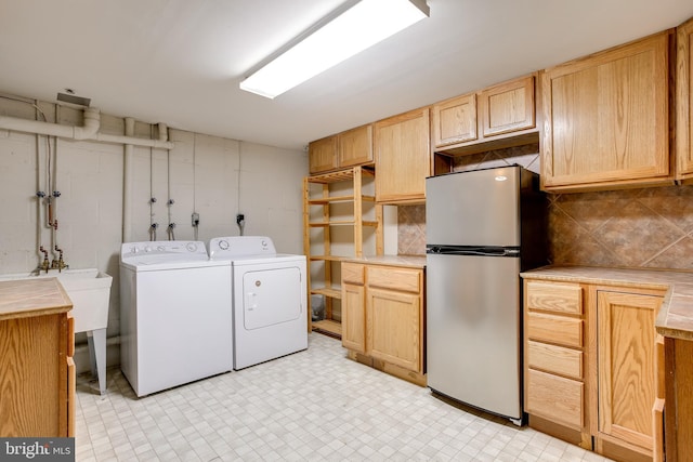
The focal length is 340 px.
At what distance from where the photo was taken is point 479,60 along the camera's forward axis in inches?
78.6

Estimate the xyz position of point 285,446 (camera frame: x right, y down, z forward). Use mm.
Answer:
(-332, 1170, 1833)

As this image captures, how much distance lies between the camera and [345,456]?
174 cm

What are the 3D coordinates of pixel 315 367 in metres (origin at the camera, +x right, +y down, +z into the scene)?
(-0.26, 1.17, 2.89)

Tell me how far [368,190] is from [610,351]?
244cm

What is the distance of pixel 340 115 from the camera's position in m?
2.96

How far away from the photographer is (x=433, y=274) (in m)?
2.32

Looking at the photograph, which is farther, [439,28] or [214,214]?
[214,214]

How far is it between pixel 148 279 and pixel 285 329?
126 centimetres

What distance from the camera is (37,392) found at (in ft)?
3.82

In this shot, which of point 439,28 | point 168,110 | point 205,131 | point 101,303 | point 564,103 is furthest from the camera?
point 205,131

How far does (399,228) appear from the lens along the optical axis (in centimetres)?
337

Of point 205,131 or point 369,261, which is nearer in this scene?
point 369,261

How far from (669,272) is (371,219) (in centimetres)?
232

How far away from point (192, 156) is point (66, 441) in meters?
2.73

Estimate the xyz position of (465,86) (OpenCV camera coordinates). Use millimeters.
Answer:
(824, -1008, 2346)

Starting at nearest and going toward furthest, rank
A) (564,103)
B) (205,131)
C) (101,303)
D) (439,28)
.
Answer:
(439,28), (564,103), (101,303), (205,131)

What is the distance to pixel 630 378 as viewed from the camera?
1.65m

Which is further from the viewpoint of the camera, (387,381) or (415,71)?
(387,381)

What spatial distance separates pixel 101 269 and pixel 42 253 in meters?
0.40

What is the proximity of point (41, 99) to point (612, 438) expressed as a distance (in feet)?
14.1

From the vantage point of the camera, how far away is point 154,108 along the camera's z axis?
2.78 m

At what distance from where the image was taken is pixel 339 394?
2410 mm
